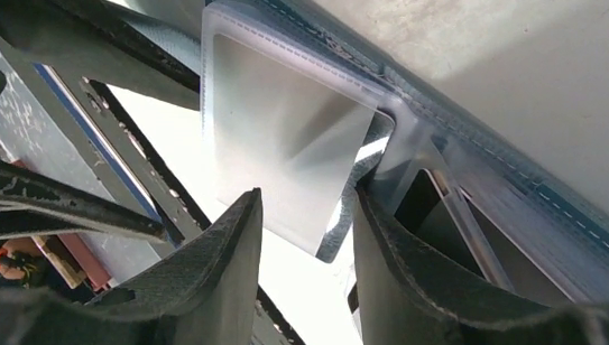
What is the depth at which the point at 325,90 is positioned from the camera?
0.120m

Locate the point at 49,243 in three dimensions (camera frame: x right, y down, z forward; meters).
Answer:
(-0.323, 0.090, 0.621)

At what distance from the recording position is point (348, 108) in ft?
0.396

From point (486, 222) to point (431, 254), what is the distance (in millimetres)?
18

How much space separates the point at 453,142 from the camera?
0.355 ft

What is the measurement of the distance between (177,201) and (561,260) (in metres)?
0.225

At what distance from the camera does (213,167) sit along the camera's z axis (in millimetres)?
172

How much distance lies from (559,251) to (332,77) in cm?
6.2

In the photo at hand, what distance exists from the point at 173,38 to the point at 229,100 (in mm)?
48

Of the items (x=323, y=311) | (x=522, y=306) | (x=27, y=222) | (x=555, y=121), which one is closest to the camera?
(x=522, y=306)

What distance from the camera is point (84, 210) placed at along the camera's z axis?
0.130 metres

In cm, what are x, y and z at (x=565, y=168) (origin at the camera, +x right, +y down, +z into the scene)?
(5.3, -0.1, 9.6)

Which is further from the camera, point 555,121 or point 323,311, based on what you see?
point 323,311

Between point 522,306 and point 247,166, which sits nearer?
point 522,306

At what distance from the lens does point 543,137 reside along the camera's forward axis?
0.313 ft

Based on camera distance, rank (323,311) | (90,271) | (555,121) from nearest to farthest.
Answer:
1. (555,121)
2. (323,311)
3. (90,271)

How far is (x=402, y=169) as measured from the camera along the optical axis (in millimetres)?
122

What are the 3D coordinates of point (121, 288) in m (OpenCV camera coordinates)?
(-0.029, 0.018, 0.078)

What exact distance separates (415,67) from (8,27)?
0.422 ft

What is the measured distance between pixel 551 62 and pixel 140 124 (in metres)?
0.216

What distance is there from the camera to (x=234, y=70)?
5.22 inches

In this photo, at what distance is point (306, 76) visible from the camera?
121mm

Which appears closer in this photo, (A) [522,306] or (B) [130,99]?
(A) [522,306]
